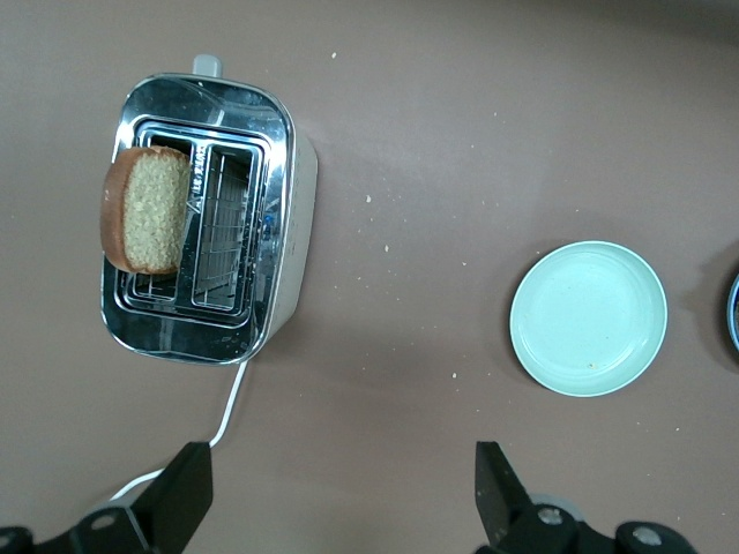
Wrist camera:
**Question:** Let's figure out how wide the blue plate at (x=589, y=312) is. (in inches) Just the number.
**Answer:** 7.7

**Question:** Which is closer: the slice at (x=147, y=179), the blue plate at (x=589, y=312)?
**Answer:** slice

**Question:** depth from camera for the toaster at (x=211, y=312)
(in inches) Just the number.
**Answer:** 15.4

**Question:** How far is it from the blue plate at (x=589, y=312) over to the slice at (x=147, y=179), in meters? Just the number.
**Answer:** 0.521

